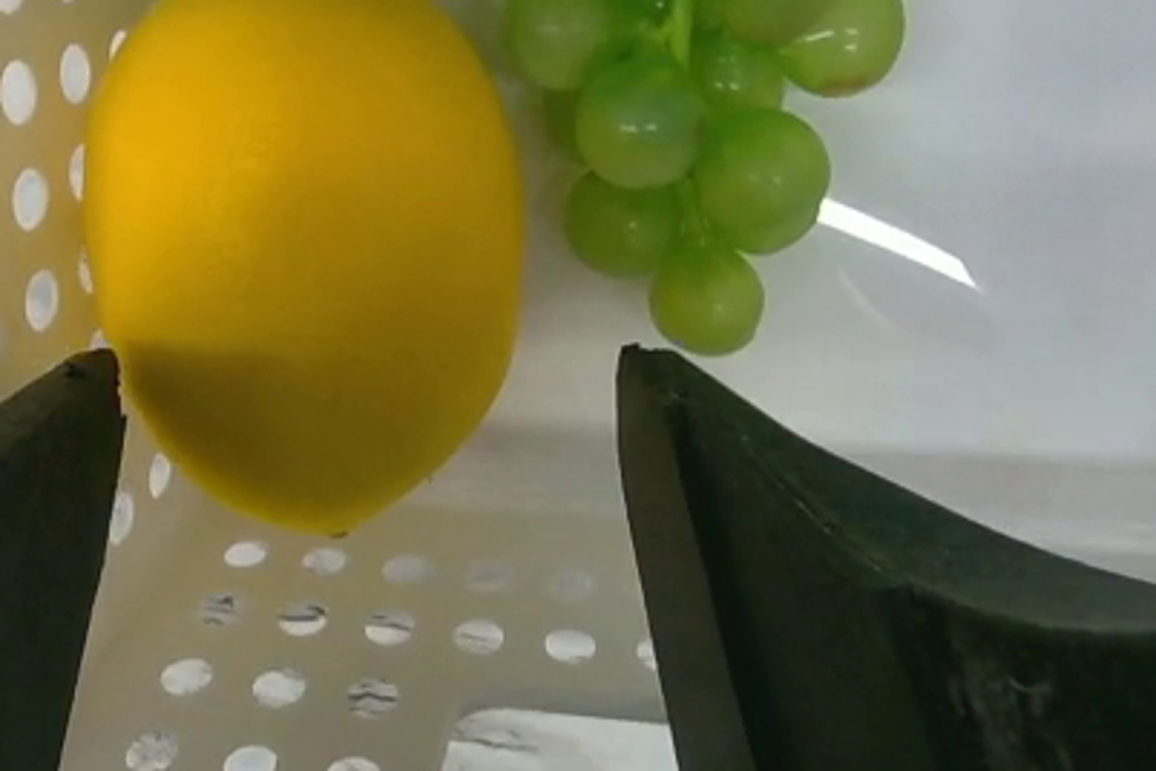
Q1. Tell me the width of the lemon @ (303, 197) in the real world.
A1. 2.7 inches

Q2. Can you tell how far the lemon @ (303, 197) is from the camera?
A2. 5.4 inches

